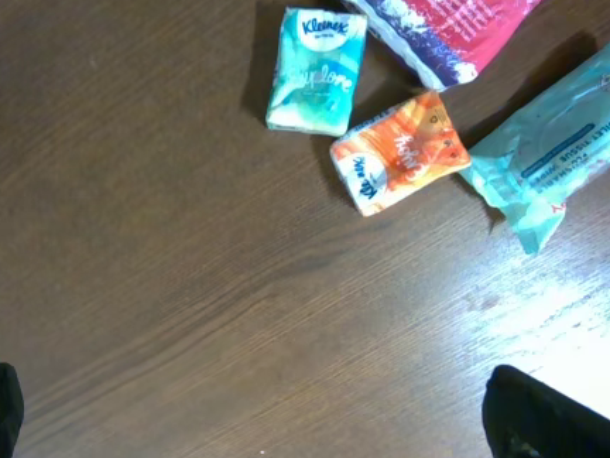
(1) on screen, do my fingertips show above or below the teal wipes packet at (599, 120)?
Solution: below
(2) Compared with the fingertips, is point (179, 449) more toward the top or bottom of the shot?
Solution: bottom
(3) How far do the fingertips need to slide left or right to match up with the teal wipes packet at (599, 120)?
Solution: 21.0 centimetres to the right
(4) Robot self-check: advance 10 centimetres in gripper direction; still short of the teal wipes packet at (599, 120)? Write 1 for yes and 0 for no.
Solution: 1
